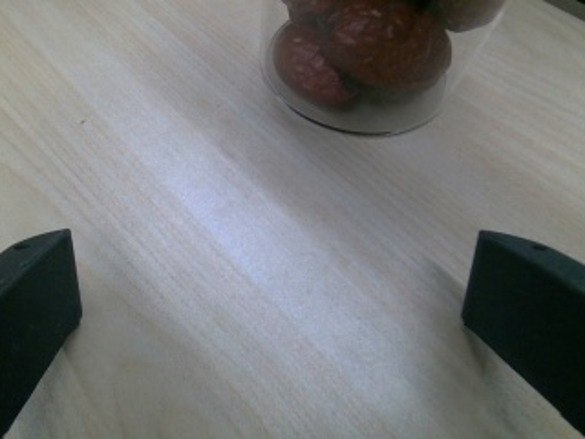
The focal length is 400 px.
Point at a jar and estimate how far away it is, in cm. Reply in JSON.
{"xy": [366, 59], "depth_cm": 10.1}
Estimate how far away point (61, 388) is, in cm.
8.9
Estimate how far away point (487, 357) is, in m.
0.092
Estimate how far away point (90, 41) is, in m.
0.141
